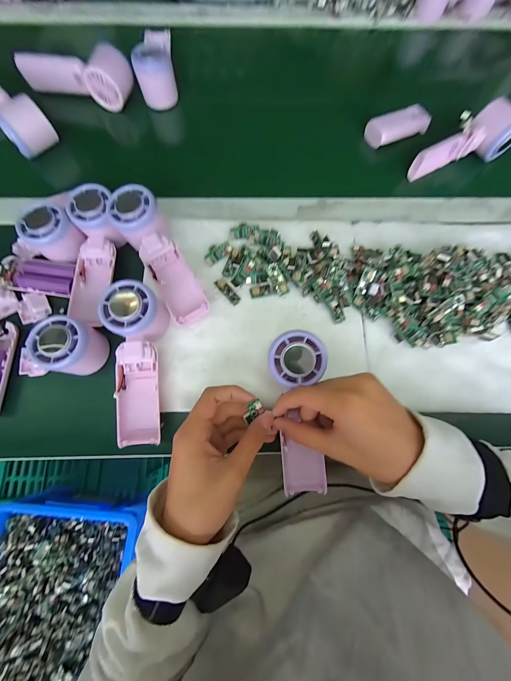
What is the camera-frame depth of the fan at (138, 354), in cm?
28.2
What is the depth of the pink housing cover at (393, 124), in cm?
40.5
